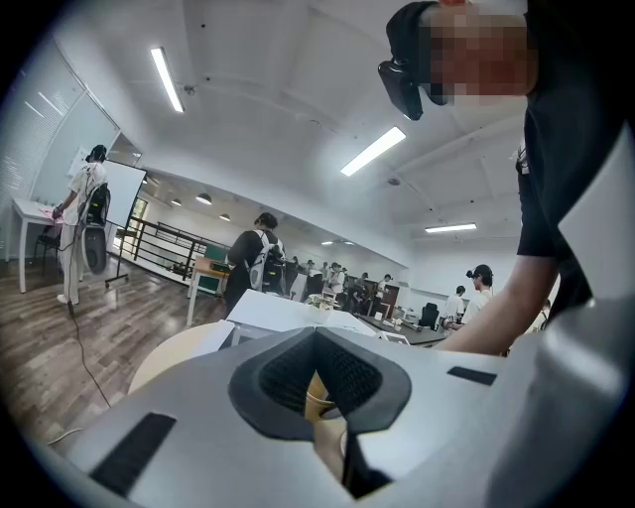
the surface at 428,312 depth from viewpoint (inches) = 144.5
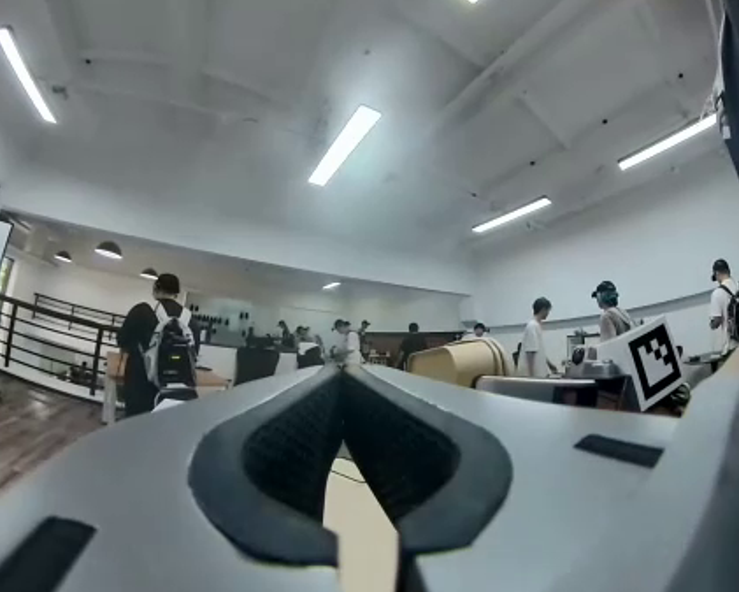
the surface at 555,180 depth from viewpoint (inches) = 134.6
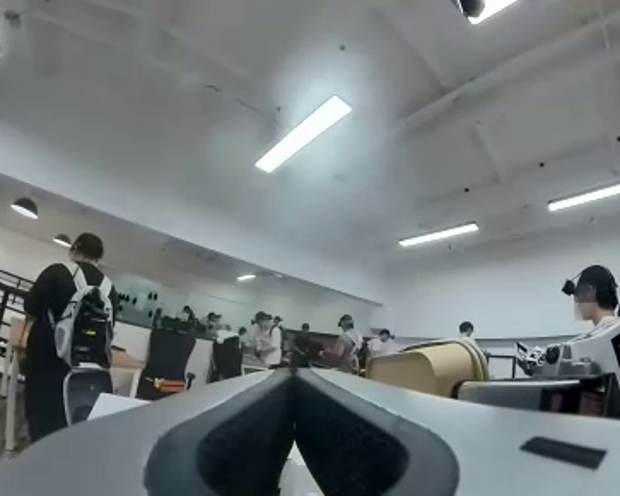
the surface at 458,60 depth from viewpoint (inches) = 78.3
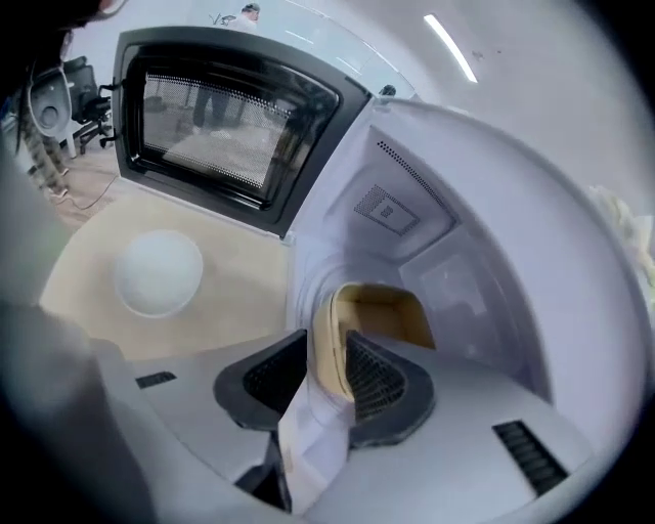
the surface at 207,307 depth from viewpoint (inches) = 7.8
